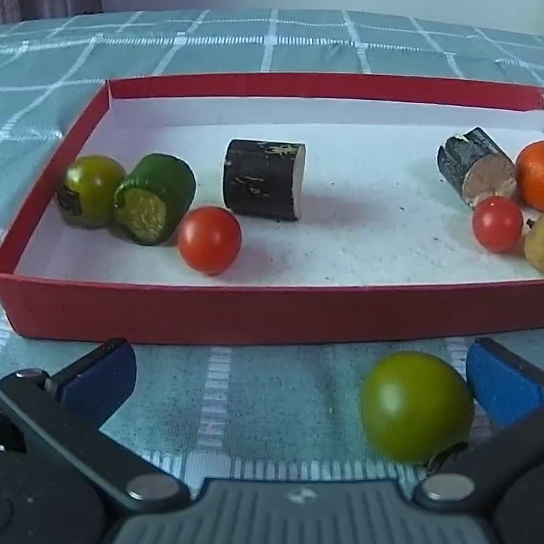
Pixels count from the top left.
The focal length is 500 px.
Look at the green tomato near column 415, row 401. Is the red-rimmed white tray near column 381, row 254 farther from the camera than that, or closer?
farther
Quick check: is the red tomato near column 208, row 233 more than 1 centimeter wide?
yep
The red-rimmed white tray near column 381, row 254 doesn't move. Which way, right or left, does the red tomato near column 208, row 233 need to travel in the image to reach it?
right
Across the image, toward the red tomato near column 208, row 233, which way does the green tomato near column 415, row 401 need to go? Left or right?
left
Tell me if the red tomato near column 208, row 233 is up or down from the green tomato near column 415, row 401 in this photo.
up
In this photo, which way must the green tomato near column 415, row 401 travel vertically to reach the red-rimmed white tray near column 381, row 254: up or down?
up
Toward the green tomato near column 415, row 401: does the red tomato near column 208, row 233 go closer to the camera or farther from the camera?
closer
